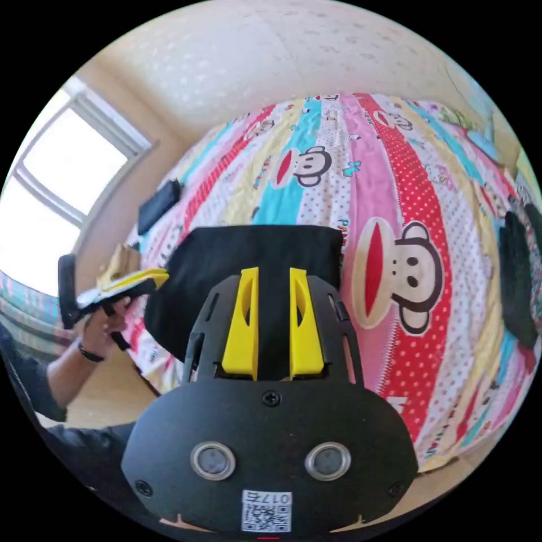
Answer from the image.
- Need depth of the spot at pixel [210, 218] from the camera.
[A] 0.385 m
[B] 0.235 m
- [A] 0.385 m
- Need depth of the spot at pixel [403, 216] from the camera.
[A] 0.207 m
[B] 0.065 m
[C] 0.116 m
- [A] 0.207 m
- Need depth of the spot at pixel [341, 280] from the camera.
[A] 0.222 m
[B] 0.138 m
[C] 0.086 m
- [A] 0.222 m
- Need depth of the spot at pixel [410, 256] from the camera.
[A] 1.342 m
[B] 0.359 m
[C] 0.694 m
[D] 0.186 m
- [D] 0.186 m
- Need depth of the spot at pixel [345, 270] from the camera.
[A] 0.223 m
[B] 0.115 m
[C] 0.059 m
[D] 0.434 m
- [A] 0.223 m
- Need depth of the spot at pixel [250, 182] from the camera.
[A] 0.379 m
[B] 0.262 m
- [A] 0.379 m
